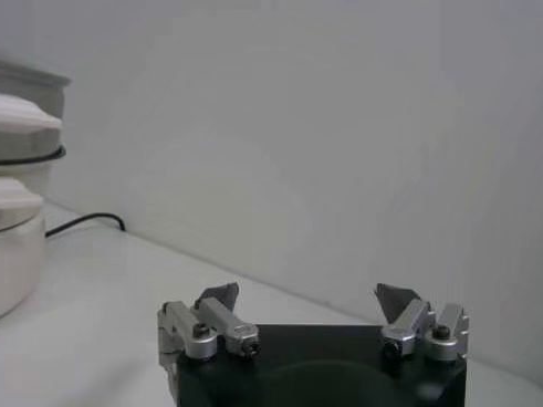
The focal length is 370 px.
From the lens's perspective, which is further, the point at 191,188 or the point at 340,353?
the point at 191,188

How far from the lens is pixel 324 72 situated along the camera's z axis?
47.8cm

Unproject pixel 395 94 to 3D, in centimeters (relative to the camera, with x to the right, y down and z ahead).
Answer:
(15.5, -13.6, 45.1)

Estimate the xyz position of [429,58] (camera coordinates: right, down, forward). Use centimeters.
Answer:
(19.1, -17.5, 43.2)

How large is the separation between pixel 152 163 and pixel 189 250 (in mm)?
150

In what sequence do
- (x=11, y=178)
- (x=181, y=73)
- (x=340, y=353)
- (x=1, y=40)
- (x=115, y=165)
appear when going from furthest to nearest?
(x=1, y=40)
(x=115, y=165)
(x=181, y=73)
(x=11, y=178)
(x=340, y=353)

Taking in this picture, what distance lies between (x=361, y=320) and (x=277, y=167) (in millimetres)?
242

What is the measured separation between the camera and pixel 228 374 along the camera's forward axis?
5.27 inches

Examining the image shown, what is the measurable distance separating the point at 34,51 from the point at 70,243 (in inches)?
14.68

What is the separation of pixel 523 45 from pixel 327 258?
0.345 meters

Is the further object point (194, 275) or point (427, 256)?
point (194, 275)

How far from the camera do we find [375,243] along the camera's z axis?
0.484 m

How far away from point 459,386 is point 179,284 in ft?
1.303

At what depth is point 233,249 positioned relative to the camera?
1.827 feet

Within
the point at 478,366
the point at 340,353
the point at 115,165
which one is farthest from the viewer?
the point at 115,165

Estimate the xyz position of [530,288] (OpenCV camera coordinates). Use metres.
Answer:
(0.317, 0.103, 0.428)

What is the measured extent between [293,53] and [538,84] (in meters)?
0.295

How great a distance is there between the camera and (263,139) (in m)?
0.519

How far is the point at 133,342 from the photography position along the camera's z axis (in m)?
0.347

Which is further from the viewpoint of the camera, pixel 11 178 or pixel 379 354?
pixel 11 178

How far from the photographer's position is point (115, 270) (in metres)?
0.481

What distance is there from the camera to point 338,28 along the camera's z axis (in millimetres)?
466

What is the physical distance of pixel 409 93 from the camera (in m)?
0.445
